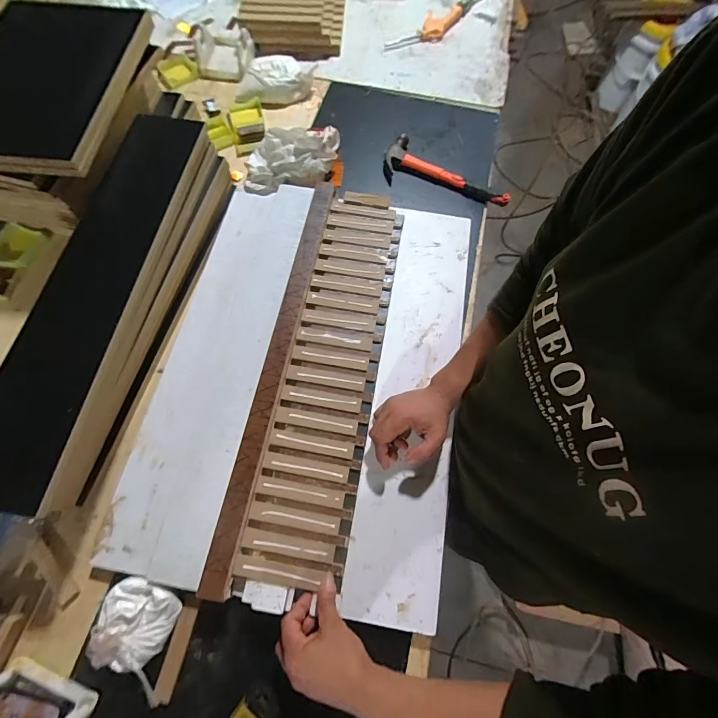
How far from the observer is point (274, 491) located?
0.465 m

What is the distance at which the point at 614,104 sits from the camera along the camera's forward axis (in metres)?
1.955

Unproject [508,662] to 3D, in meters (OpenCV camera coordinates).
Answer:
(0.440, 0.895, 1.074)

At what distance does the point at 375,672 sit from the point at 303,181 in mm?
702

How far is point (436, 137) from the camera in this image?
30.07 inches

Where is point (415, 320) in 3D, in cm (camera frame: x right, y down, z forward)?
(9.0, -6.1, 57.9)

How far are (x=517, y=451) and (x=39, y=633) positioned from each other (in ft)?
1.933

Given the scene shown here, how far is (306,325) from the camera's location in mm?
552

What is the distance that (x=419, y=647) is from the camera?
1.447 ft

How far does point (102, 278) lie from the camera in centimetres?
55.3

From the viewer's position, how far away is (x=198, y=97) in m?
0.751

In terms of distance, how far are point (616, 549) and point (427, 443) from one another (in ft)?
0.802

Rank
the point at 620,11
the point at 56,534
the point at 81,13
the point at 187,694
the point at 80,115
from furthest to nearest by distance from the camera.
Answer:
the point at 620,11
the point at 80,115
the point at 81,13
the point at 56,534
the point at 187,694

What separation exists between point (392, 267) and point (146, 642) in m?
0.595

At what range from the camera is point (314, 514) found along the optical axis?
0.458 meters

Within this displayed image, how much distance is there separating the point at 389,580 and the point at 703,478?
0.370 metres

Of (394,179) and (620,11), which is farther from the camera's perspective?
(620,11)

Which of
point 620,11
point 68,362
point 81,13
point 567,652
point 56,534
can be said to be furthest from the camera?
point 620,11

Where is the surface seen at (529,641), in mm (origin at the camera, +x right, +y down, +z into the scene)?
(510, 844, 1088)

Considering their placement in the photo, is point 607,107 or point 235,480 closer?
point 235,480

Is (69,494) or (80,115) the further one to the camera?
(80,115)

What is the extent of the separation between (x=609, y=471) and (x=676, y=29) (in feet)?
7.641

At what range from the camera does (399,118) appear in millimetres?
785
